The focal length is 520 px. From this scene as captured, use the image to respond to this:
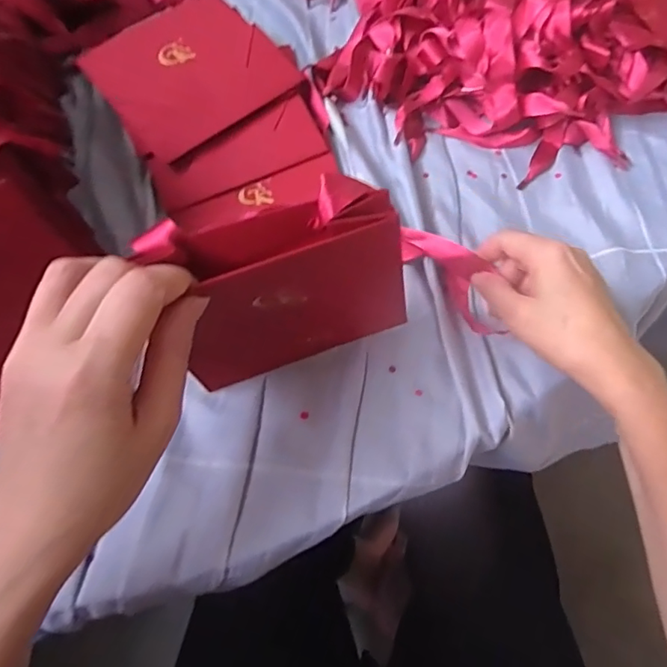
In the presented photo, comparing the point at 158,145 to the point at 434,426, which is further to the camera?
the point at 158,145

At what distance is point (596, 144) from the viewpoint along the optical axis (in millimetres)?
398

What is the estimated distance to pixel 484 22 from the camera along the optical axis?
1.293ft

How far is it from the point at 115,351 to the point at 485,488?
1.668 feet

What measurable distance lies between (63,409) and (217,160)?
0.28 metres

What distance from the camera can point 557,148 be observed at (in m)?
0.42

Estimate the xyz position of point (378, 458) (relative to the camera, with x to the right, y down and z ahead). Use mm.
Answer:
(31, 75, 339)

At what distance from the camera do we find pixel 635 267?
0.36 m

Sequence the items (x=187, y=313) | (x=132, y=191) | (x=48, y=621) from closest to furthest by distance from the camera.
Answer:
1. (x=187, y=313)
2. (x=48, y=621)
3. (x=132, y=191)

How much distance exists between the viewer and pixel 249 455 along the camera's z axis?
1.159 ft

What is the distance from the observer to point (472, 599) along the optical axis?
0.57m

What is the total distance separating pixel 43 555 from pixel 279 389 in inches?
6.22

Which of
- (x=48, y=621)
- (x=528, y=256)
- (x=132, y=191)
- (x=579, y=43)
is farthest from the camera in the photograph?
(x=132, y=191)

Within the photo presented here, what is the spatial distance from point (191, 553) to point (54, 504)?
0.12 m

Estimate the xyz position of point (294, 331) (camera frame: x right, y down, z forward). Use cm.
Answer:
(-2.2, -0.4, 34.2)

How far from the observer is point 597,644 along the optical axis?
1.916 feet

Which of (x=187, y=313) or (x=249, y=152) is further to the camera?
(x=249, y=152)

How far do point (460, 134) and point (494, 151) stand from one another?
0.04m

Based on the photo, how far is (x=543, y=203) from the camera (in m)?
0.40

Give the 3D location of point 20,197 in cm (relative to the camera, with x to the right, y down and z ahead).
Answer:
(-16.3, -7.6, 30.1)

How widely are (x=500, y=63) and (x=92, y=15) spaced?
0.45 meters

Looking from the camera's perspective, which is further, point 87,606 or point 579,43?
point 579,43

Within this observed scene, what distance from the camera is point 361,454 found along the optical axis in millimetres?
342
